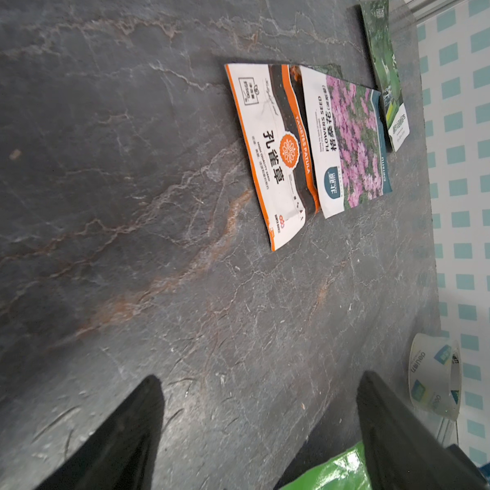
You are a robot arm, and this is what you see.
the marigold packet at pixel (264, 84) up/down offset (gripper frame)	9 cm up
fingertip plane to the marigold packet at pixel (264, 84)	15 cm
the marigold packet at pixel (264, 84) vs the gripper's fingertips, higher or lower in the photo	higher
